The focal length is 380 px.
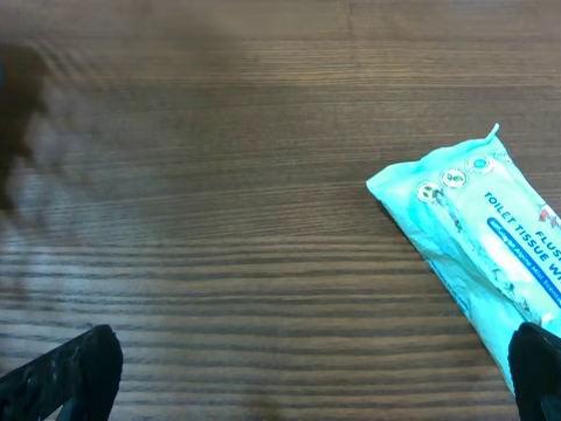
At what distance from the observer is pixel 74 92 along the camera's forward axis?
10.73 inches

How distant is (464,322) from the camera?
0.620ft

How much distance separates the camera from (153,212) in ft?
0.739

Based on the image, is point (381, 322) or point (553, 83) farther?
point (553, 83)

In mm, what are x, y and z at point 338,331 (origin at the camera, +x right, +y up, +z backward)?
(30, -61, -189)

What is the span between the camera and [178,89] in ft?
0.896

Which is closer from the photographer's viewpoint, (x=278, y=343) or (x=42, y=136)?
(x=278, y=343)

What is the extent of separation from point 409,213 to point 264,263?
8.3 centimetres

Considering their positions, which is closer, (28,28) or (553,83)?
(553,83)

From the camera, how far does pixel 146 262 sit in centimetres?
21.0

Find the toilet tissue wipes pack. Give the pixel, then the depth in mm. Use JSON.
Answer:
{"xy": [504, 244], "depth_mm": 169}

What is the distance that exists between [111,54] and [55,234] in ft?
0.484

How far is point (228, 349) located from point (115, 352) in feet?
0.320

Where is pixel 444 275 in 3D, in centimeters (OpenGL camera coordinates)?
(8.8, -3.5, -19.4)

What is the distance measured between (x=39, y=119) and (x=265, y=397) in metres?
0.225

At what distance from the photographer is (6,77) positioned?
280 millimetres

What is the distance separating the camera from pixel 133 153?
0.246m

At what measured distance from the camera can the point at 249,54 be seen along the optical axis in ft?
0.954
